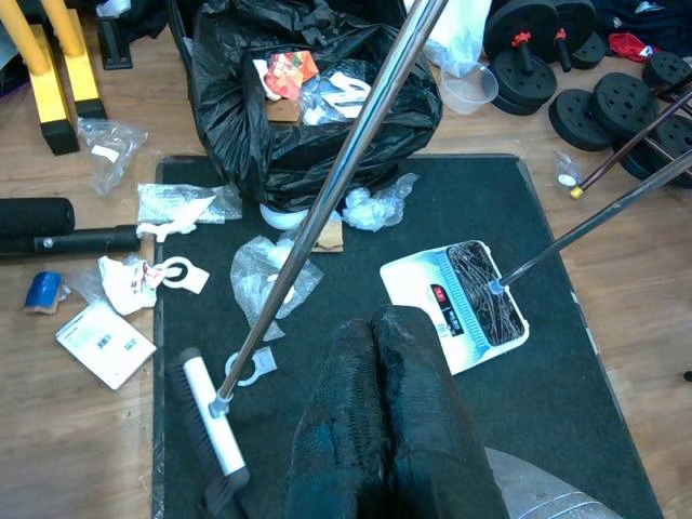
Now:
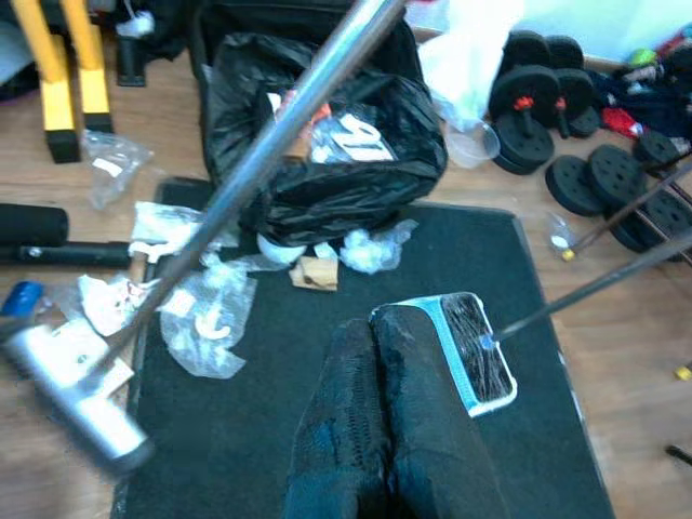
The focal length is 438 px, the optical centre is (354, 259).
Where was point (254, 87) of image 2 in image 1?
[238, 54]
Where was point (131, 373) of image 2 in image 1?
[154, 348]
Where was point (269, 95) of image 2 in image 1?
[255, 62]
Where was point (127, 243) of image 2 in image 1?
[134, 226]
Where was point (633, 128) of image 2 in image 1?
[642, 51]
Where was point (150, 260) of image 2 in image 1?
[159, 239]
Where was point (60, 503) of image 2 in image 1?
[106, 469]
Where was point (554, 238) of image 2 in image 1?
[561, 177]
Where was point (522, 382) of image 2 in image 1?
[534, 323]
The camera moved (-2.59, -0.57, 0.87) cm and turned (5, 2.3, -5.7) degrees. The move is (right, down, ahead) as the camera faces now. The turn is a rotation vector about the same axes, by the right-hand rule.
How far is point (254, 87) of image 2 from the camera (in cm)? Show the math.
Same point in image 1: (238, 54)
Lens distortion: small
Without the rotation = (238, 54) rotated by (-5, -2.3, 5.7) degrees = (242, 86)
Parallax in x = 242 - 254 = -12 px
Pixels from centre = 242 - 354 = -112 px
Depth = (focal length * move right - pixels from centre * move ahead) / parallax = (438 * (-2.59) - (-112) * 0.87) / (-12) = (-1134.42 - (-97.44)) / (-12) = -1036.98 / (-12) = 86.4 cm
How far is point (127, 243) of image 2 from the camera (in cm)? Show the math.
Same point in image 1: (134, 226)
Lens distortion: small
Without the rotation = (134, 226) rotated by (-5, -2.3, 5.7) degrees = (115, 241)
Parallax in x = 115 - 127 = -12 px
Pixels from centre = 115 - 354 = -239 px
Depth = (focal length * move right - pixels from centre * move ahead) / parallax = (438 * (-2.59) - (-239) * 0.87) / (-12) = (-1134.42 - (-207.93)) / (-12) = -926.49 / (-12) = 77.2 cm
